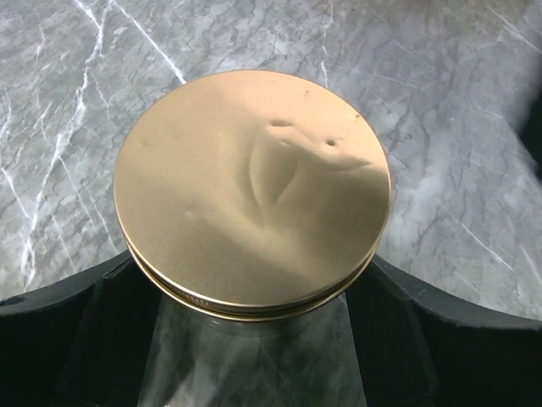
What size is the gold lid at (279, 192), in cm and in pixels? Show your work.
Real size ≈ 7.8 cm
Endpoints: (114, 192), (389, 192)
Size in the image = 389 - 114 = 275 px
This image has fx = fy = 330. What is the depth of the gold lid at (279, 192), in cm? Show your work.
Depth = focal length · real size / size in the image = 330 · 7.8 / 275 = 9.4 cm
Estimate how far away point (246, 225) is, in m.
0.09
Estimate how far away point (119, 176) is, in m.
0.09
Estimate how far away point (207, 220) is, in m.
0.09
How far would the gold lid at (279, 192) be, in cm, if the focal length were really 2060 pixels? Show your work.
Depth = focal length · real size / size in the image = 2060 · 7.8 / 275 = 58.4 cm
